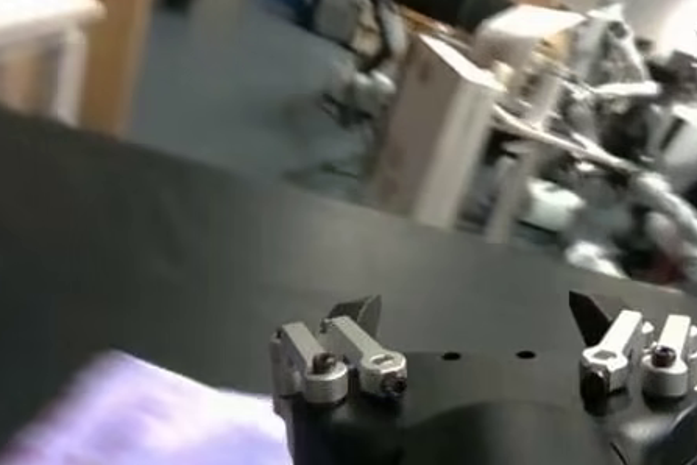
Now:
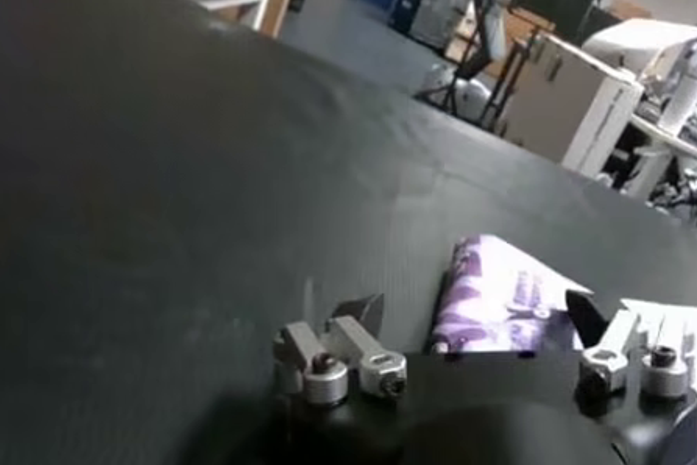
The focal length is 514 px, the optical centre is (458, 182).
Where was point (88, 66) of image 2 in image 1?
out of view
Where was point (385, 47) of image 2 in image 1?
[287, 46]
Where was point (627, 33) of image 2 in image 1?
[511, 21]
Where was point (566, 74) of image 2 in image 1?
[434, 76]
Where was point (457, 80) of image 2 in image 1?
[357, 76]
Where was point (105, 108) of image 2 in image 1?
out of view
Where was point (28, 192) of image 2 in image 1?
out of view
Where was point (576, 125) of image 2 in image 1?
[440, 130]
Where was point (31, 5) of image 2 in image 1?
out of view
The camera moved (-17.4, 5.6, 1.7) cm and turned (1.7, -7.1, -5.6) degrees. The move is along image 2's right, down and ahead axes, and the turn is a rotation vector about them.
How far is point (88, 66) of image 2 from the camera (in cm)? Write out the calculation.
Same point in image 1: out of view, so can't triangulate
Estimated depth ≈ 31.3 cm
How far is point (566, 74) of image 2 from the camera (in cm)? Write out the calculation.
Same point in image 1: (434, 76)
Lens distortion: small
With the camera's turn undone = (434, 76) rotated by (-1.7, 7.1, 5.6) degrees = (507, 93)
Shift in x = 507 - 566 = -59 px
Pixels from centre = 507 - 458 = 49 px
Depth = (focal length · move right - pixels from centre · move ahead) / shift = (514 · (-17.4) - 49 · 1.7) / (-59) = (-8943.6 - 83.3) / (-59) = -9026.9 / (-59) = 153.0 cm
